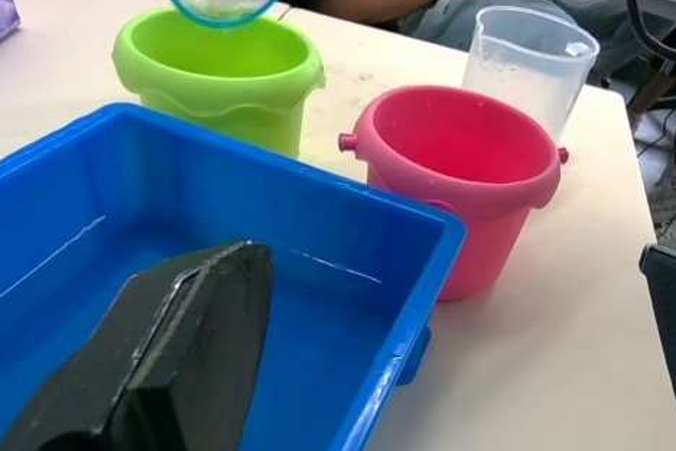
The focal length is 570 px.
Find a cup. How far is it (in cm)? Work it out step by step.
Position in the image: (532, 59)
Endpoints: (472, 39), (580, 89)
Size in pixels = √((580 − 472)² + (89 − 39)²) = 119 px
Real size ≈ 8.3 cm
Distance = focal length × real size / size in pixels = 570 × 8.3 / 119 = 39.8 cm
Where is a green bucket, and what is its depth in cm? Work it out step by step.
Position in the image: (243, 81)
Endpoints: (120, 32), (305, 97)
Size in pixels = √((305 − 120)² + (97 − 32)²) = 196 px
Real size ≈ 10.8 cm
Distance = focal length × real size / size in pixels = 570 × 10.8 / 196 = 31.4 cm
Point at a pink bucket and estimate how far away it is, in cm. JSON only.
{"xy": [451, 148], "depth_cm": 36.7}
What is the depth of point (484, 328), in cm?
33.2
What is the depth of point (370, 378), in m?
0.20
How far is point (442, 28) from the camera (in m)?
0.84
